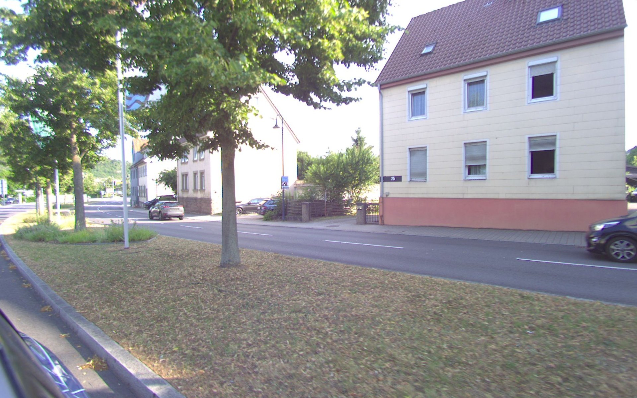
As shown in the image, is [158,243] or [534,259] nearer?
[534,259]

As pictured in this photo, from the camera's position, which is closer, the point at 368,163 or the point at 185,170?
the point at 368,163

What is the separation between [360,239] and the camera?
41.4 feet

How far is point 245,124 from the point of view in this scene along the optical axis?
4.78 m

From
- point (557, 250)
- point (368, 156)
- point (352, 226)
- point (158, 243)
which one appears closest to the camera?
point (557, 250)

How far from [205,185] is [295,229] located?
627 inches

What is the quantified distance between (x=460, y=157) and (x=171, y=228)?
630 inches

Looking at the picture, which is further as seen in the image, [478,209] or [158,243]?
[478,209]

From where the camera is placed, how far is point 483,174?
1427cm

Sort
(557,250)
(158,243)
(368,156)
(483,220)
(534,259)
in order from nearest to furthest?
(534,259) → (557,250) → (158,243) → (483,220) → (368,156)

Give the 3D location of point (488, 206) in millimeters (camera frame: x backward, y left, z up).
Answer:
(-13901, -7345, -341)

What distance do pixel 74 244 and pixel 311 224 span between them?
11.6 metres

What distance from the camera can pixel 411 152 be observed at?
16.1 meters

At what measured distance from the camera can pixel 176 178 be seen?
40.9 metres

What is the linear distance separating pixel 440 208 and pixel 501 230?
262 cm

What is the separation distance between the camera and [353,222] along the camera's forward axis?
65.5ft

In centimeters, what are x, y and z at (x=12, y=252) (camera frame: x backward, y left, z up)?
(-948, 863, -153)

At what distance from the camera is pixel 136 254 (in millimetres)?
8501

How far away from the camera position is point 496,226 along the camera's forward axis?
13716mm

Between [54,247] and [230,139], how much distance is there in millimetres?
8735

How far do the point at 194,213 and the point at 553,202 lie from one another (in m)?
29.0

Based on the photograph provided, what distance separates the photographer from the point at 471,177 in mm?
14542

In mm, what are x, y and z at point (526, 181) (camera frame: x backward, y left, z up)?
(-13081, -8418, 616)
